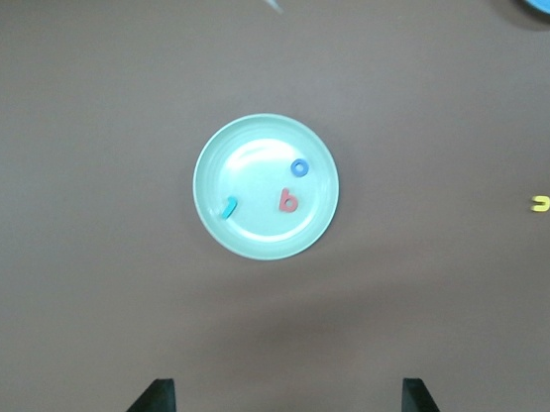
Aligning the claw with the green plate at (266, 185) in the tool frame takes 5.8 cm to the left and 10.8 cm up.
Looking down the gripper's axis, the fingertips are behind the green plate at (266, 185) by 39.0 cm.
